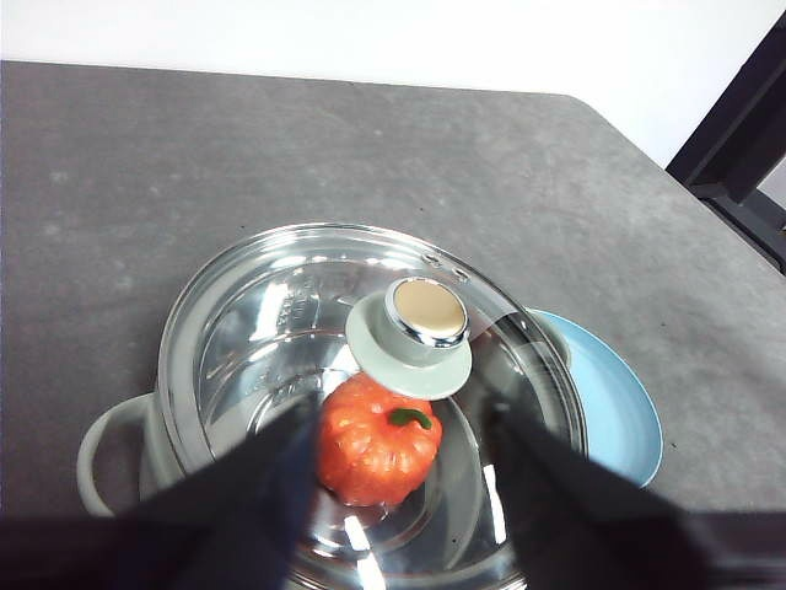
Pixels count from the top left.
What move in the gripper's own frame would carry the fingertips to the orange-red pumpkin located at column 373, row 439 in mm? Roughly is fine. Tell me briefly.
Answer:
About 16 mm left, 117 mm down and 155 mm forward.
